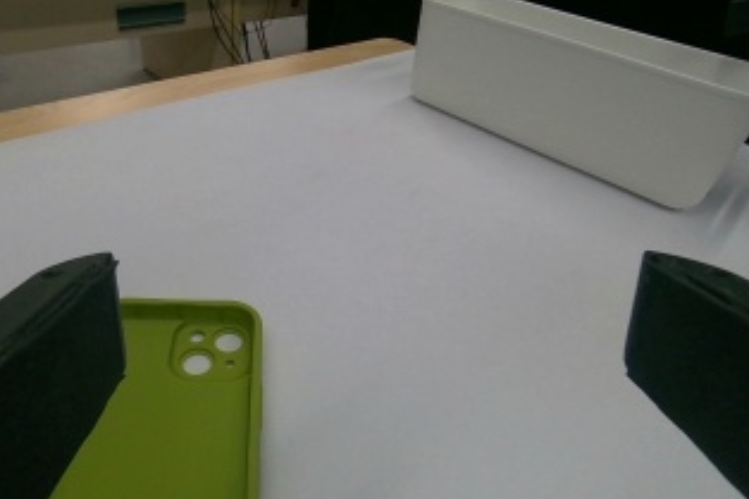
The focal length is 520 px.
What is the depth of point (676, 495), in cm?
19.9
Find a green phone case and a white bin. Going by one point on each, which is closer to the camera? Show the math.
Green phone case: pixel (163, 469), depth ≈ 18.4 cm
White bin: pixel (638, 106), depth ≈ 36.6 cm
Compare the depths: 18.4 < 36.6
Closer: green phone case
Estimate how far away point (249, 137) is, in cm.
40.6
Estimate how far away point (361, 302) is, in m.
0.269
